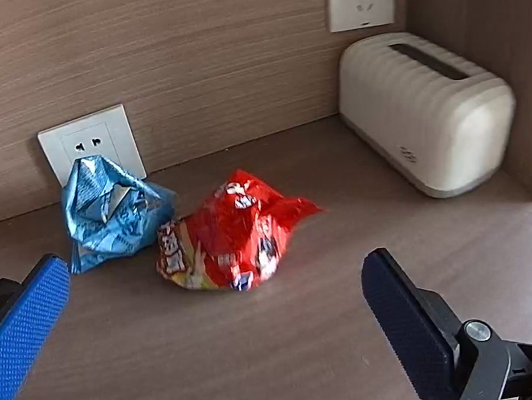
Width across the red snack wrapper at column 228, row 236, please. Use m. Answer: 0.071 m.
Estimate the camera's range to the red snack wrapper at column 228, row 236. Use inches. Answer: 8.8 in.
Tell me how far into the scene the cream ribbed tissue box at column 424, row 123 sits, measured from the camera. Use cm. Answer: 25.0 cm.
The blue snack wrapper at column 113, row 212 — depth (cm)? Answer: 25.2 cm.
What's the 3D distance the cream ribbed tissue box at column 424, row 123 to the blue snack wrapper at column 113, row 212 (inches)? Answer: 9.6 in.
